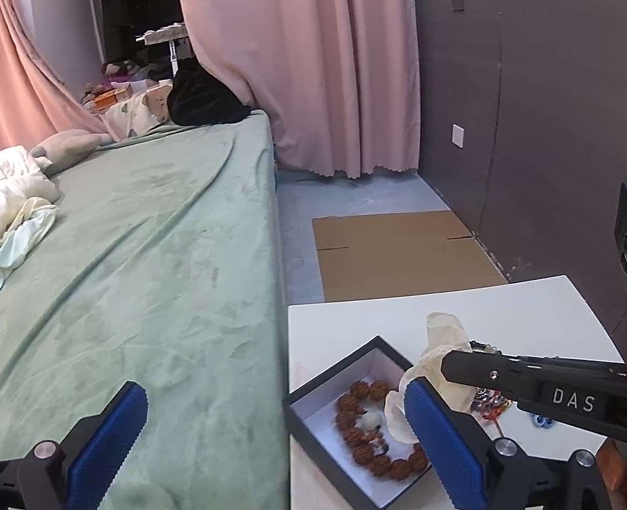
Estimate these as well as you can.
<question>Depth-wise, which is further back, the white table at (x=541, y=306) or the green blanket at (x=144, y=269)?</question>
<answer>green blanket</answer>
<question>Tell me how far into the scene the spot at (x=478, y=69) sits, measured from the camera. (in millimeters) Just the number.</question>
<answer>1013</answer>
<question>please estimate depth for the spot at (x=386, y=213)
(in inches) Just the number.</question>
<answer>59.3</answer>
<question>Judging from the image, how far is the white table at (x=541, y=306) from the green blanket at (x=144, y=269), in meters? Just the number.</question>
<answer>0.616</answer>
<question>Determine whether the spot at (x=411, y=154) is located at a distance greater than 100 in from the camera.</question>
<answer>Nope</answer>
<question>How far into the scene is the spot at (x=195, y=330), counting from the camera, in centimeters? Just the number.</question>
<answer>37.6</answer>
